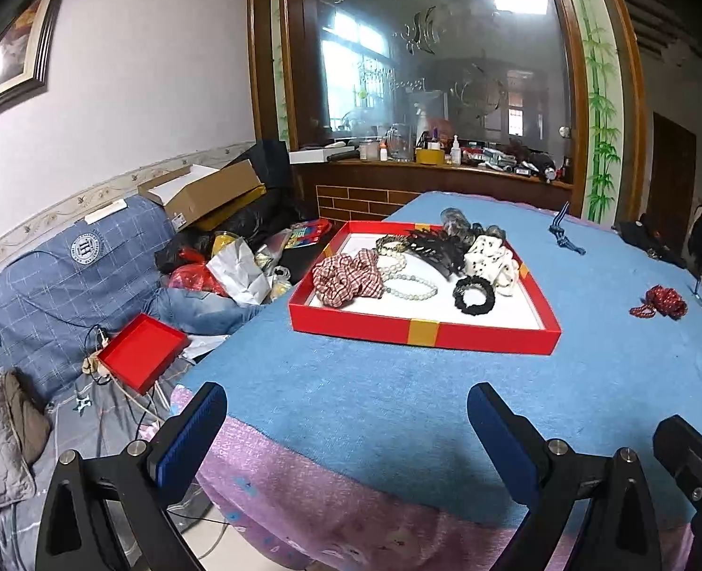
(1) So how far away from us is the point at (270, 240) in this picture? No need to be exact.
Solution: Approx. 112 centimeters
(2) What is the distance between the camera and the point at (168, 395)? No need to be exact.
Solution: Approx. 61 centimeters
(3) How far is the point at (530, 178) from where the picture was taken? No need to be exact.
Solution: Approx. 80 centimeters
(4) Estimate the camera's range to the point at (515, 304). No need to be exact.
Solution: Approx. 30 centimeters
